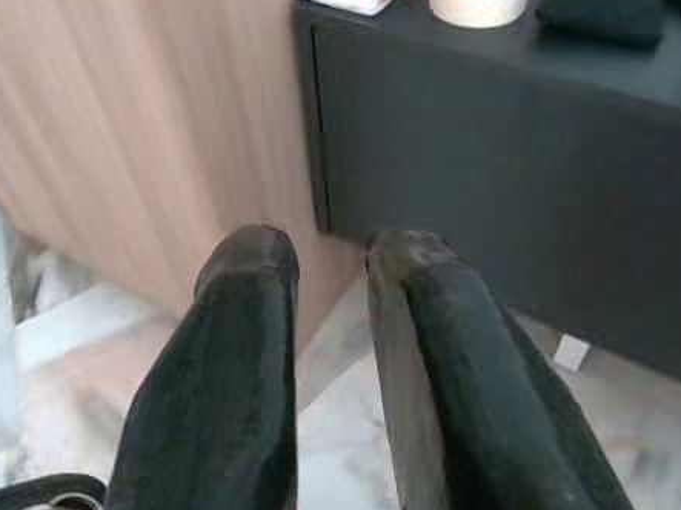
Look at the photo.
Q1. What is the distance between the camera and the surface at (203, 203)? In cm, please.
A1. 64.5

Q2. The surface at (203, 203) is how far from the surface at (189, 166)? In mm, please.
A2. 54

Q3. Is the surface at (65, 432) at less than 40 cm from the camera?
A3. No

